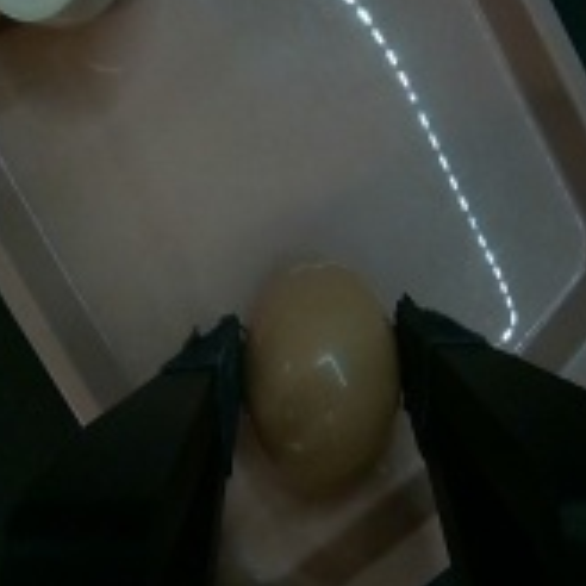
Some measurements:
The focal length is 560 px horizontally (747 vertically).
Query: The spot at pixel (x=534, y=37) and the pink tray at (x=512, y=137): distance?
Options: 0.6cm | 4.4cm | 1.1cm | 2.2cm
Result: 2.2cm
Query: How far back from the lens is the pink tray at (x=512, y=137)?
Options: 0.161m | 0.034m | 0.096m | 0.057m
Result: 0.161m
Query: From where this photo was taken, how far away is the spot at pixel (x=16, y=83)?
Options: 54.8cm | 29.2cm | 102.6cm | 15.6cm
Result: 15.6cm
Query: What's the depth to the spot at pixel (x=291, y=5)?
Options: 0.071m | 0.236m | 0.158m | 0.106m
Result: 0.158m
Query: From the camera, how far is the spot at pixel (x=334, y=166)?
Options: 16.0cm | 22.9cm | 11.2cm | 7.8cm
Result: 16.0cm
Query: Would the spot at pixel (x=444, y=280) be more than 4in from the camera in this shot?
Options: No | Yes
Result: Yes
